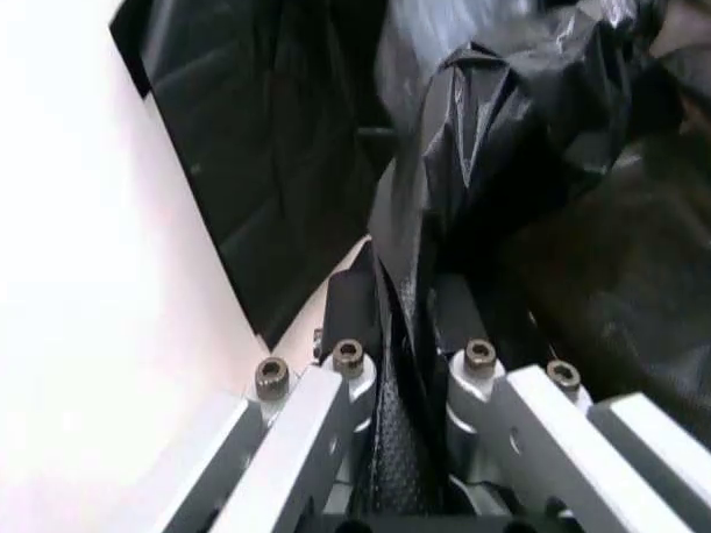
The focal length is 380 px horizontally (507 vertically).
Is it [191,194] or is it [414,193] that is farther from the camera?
[191,194]

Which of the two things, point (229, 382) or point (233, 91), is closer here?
point (233, 91)

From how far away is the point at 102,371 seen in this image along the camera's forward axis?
385mm

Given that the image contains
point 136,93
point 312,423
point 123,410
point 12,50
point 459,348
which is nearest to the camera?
point 312,423

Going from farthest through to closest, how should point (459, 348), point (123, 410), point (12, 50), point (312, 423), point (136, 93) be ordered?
point (123, 410) > point (136, 93) > point (12, 50) > point (459, 348) > point (312, 423)

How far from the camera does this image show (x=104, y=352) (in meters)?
0.381

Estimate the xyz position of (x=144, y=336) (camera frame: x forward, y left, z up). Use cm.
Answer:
(40.0, 22.3, -5.6)

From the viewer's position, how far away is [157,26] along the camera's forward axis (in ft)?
1.029

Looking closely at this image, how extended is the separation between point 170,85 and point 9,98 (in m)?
0.116

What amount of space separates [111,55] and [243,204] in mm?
147

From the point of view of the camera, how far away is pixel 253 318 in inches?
16.41

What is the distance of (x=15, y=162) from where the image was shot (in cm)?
30.7

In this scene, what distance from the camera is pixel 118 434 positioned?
409mm

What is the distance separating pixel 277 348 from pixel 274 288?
3.58 inches

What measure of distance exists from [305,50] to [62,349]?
0.327 meters

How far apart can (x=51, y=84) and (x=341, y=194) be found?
291mm

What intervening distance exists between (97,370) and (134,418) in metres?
0.060

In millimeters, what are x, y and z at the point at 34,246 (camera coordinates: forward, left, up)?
(328, 279, 13)

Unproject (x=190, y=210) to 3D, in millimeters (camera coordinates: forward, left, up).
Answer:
(395, 173, 44)

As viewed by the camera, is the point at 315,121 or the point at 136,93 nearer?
the point at 136,93

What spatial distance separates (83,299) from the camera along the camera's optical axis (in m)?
0.358

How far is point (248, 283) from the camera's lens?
40.8 centimetres

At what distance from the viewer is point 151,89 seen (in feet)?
1.048
